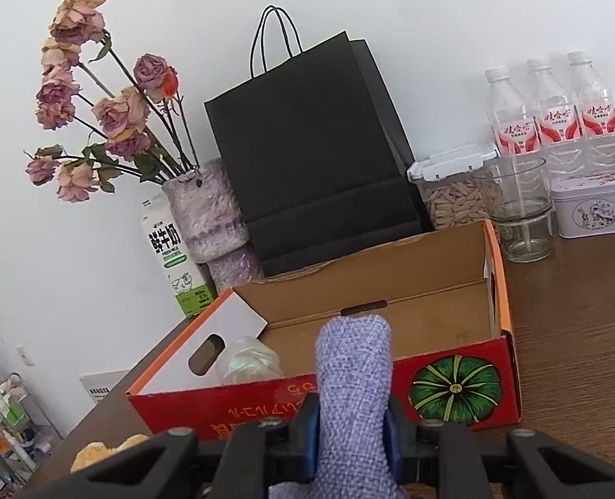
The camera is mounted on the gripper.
The real-world distance between the surface at [369, 119] and the surface at [60, 378] is approximately 56.9 inches.
Between the surface at [93, 222] and the surface at [170, 363], the distance is 26.8 inches.
Between the surface at [79, 389] and the surface at [458, 34], the distance is 59.8 inches.
Measured from the camera, the surface at [369, 119] is 19.9 inches away.
The front-to-back separation from the surface at [62, 305] back to the surface at [79, 389] is 6.7 inches.
The camera depth at the surface at [60, 378] is 52.3 inches.
The camera depth at the surface at [170, 363] is 15.9 inches.
Given the surface at [93, 222] and the surface at [458, 34], the farther one from the lens is the surface at [93, 222].
